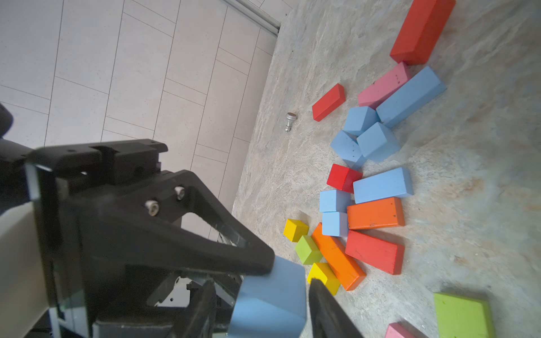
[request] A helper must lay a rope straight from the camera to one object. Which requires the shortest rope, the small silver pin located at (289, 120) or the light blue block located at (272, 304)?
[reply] the light blue block
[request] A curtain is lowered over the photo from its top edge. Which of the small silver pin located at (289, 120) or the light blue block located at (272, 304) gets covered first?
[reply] the small silver pin
